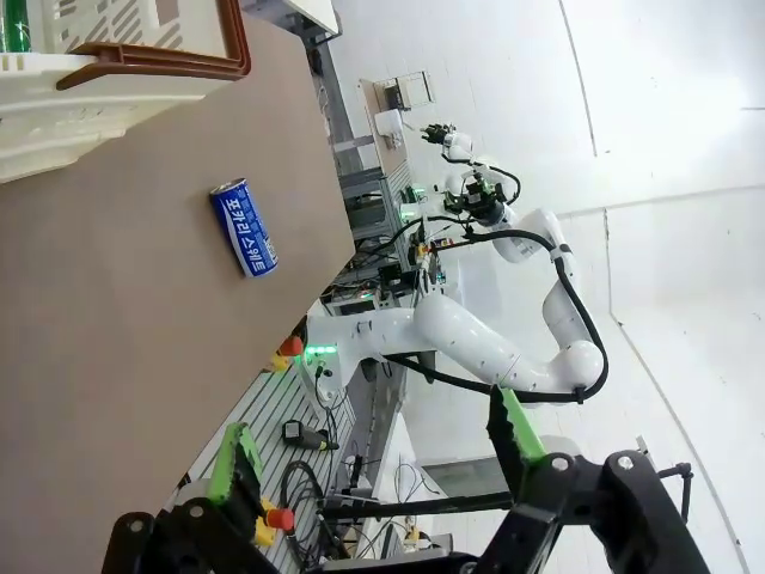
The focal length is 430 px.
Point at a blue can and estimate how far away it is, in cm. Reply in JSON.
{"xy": [237, 214], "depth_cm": 53.3}
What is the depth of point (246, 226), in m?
0.544
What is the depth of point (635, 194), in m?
3.351
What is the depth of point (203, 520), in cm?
9.1
